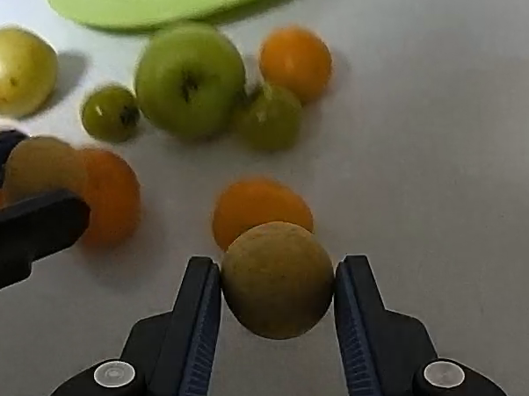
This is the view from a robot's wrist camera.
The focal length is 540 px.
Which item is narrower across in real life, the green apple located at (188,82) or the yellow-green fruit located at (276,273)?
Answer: yellow-green fruit
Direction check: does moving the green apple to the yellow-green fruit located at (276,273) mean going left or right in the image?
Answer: right
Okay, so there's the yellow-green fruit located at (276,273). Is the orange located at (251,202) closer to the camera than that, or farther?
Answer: farther
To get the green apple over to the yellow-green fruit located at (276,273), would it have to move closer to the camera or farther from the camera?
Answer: closer
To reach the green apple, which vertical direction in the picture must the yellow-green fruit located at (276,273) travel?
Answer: up
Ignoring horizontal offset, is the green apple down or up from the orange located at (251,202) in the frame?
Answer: up
